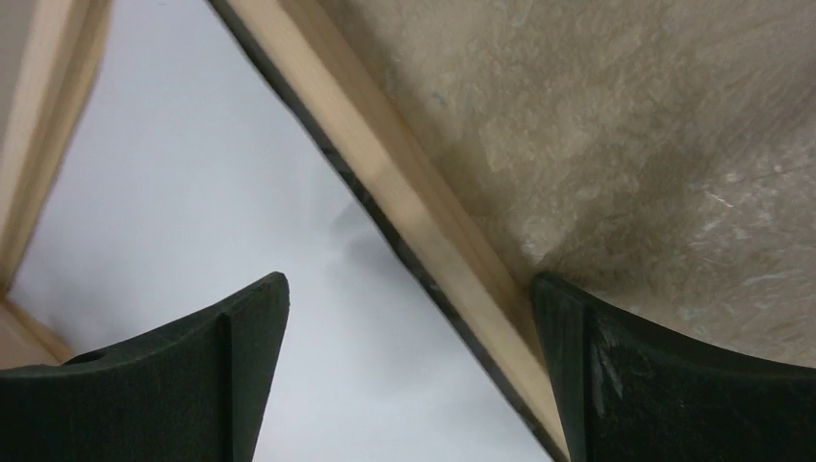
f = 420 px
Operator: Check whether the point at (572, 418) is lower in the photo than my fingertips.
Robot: yes
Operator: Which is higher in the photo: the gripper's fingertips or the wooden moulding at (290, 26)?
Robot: the wooden moulding at (290, 26)
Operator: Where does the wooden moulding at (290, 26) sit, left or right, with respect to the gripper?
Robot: left
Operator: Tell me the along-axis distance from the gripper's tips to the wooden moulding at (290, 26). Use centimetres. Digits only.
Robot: 4.6
